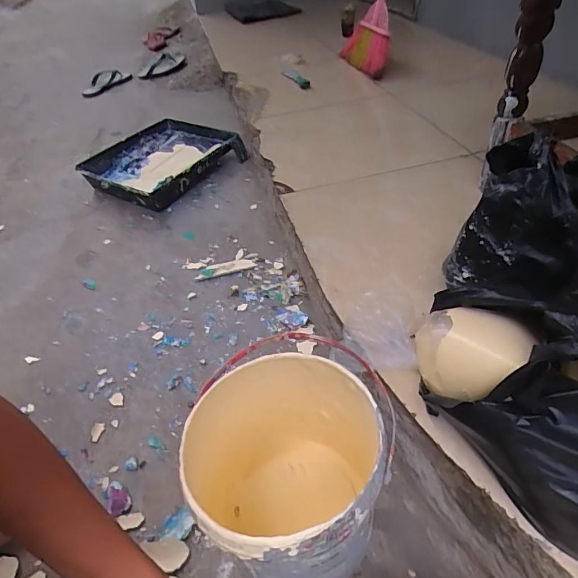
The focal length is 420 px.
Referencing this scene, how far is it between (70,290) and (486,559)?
80.8cm

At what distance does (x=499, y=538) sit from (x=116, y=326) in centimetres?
64.9

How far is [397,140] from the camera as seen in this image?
3.265 ft

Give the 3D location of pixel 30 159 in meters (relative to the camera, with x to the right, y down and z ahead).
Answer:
(-0.789, -0.393, 1.288)

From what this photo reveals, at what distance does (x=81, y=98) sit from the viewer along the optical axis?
161.2cm

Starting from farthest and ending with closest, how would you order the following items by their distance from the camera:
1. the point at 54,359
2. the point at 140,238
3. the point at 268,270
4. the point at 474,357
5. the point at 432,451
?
1. the point at 140,238
2. the point at 268,270
3. the point at 54,359
4. the point at 432,451
5. the point at 474,357

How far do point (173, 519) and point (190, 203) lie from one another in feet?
2.49

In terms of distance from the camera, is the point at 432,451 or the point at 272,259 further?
the point at 272,259

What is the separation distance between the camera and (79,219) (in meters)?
1.04

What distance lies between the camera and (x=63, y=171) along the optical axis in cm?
119.9

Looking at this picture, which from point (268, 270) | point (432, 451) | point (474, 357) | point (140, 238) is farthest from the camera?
point (140, 238)

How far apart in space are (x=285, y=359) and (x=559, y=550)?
27.2 centimetres

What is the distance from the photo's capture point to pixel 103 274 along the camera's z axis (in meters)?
0.89

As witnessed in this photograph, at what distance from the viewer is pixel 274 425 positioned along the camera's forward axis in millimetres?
520

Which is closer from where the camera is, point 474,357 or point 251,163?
point 474,357

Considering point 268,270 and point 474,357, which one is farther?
point 268,270

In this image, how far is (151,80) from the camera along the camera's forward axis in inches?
67.55

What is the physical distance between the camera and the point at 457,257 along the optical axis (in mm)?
474

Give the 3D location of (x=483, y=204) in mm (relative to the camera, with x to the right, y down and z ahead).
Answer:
(194, -84, 421)

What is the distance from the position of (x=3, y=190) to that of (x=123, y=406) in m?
0.91

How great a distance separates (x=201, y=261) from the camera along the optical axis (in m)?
0.88

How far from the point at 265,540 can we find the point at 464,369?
21.8 centimetres

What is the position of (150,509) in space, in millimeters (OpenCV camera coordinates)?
(-170, 271, 519)
